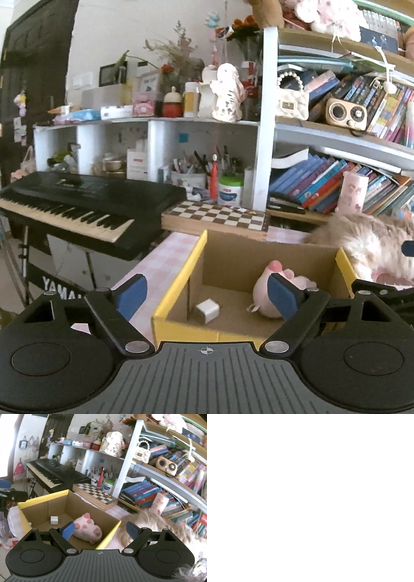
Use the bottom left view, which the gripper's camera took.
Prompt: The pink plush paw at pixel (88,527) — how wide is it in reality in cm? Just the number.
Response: 10.0

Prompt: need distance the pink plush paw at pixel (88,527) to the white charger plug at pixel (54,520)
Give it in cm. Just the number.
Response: 13.3

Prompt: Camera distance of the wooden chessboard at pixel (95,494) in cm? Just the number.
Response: 58.4

